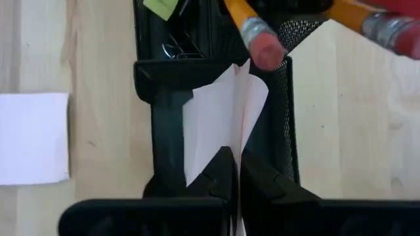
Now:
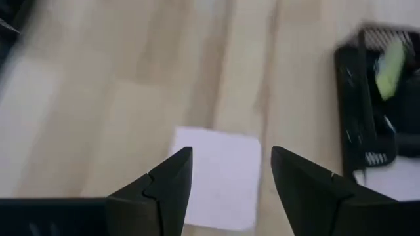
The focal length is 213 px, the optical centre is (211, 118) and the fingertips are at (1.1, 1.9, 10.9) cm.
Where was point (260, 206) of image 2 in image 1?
[71, 157]
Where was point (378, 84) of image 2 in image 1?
[149, 6]
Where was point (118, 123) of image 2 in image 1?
out of view
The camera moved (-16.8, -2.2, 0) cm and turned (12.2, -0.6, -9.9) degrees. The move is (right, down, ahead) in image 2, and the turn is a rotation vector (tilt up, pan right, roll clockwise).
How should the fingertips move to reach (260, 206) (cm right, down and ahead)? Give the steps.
Match in image 1: (71, 157)
Lens distortion: small
With the camera's turn undone = (71, 157) rotated by (-12.2, 0.6, 9.9) degrees = (58, 179)
Parallax in x = 58 - 260 = -202 px
Pixels from centre = 58 - 211 = -153 px
Depth = (focal length * move right - pixels from centre * move ahead) / parallax = (213 * (-16.8) - (-153) * 0) / (-202) = (-3578.4 - 0) / (-202) = -3578.4 / (-202) = 17.7 cm
Right of the camera = (x - centre x) * depth / focal length = (260 - 211) * 17.7 / 213 = 4.1 cm
Down from the camera = (y - centre y) * depth / focal length = (206 - 118) * 17.7 / 213 = 7.3 cm
From the fingertips = (right, down, depth) - fingertips = (4.1, 7.3, 17.7) - (1.1, 1.9, 10.9) = (3.0, 5.4, 6.8) cm
Between the fingers? no
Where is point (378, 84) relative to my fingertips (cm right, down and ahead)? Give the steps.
Match in image 1: (149, 6)
Lens distortion: small
With the camera's turn undone = (149, 6) rotated by (-12.2, 0.6, 9.9) degrees = (171, 51)
Parallax in x = 171 - 378 = -207 px
Pixels from centre = 171 - 211 = -40 px
Depth = (focal length * move right - pixels from centre * move ahead) / parallax = (213 * (-16.8) - (-40) * 0) / (-207) = (-3578.4 - 0) / (-207) = -3578.4 / (-207) = 17.3 cm
Right of the camera ~ 13.8 cm
Down from the camera ~ -2.8 cm
From the fingertips = (right, down, depth) - fingertips = (13.8, -2.8, 17.3) - (1.1, 1.9, 10.9) = (12.7, -4.7, 6.4) cm
Between the fingers? no
